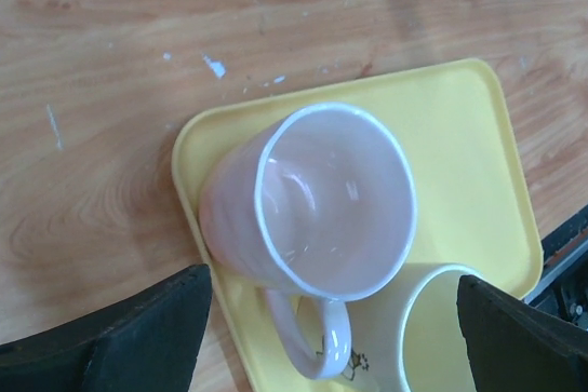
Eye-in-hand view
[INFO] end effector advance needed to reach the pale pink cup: 4.1 in
